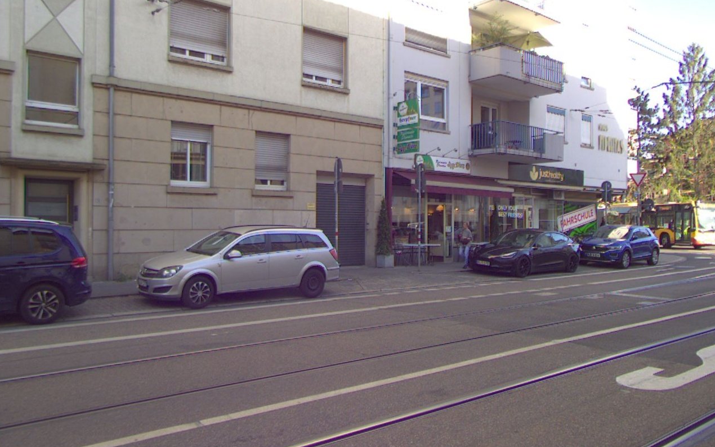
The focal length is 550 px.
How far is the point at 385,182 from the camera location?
62.0ft

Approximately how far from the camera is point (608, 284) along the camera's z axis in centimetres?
1321

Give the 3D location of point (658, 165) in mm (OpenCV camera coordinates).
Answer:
(38009, -7026, 71774)

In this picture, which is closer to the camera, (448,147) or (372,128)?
(372,128)

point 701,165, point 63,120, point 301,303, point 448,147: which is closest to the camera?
point 301,303

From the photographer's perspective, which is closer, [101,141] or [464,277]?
[101,141]

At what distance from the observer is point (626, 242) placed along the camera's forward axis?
21.4 m

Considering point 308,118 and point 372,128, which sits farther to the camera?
point 372,128

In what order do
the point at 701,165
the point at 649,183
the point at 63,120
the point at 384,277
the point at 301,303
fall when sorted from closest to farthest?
the point at 301,303 → the point at 63,120 → the point at 384,277 → the point at 701,165 → the point at 649,183

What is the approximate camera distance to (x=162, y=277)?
10.2 metres

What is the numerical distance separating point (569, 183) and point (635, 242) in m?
5.47

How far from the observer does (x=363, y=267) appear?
16774mm

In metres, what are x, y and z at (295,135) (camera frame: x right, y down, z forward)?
(-1.88, -2.54, 16.52)

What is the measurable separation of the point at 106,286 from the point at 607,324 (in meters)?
9.55

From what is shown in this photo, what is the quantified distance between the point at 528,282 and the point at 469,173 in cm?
846

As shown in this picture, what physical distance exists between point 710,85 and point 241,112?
58984mm

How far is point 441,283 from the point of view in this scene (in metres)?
14.0

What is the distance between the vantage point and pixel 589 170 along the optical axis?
27768 mm

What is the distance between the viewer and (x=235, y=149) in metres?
15.3

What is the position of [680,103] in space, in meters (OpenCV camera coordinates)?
(34.18, -12.28, 60.19)

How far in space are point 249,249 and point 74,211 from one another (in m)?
4.67

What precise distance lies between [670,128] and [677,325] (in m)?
64.5

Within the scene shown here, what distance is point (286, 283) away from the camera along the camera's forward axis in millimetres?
13234
